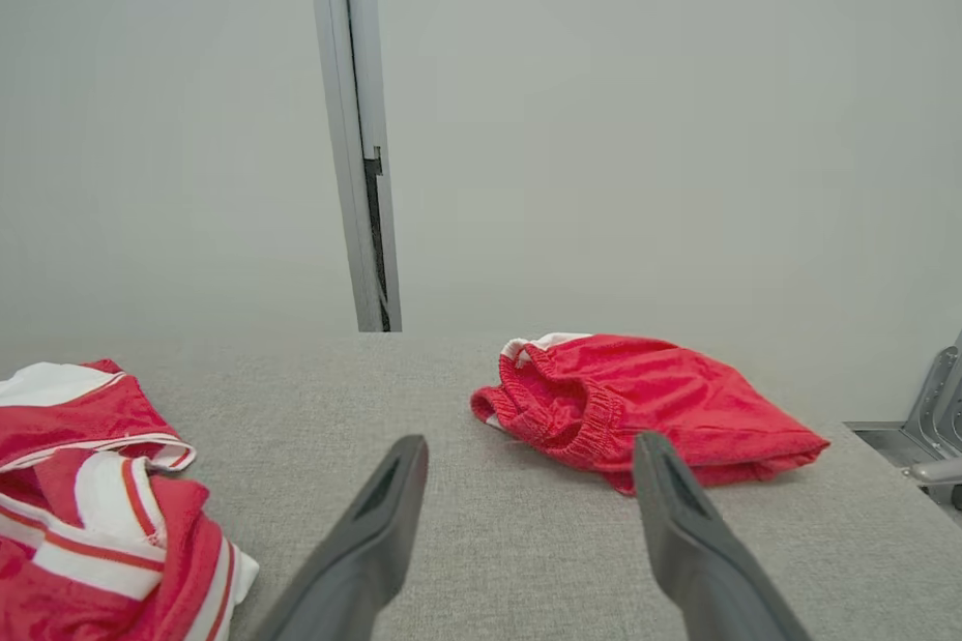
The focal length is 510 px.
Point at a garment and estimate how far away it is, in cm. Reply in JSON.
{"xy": [594, 386], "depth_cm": 28.2}
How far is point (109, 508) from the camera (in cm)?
18.1
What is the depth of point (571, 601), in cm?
22.5
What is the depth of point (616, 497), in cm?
28.1
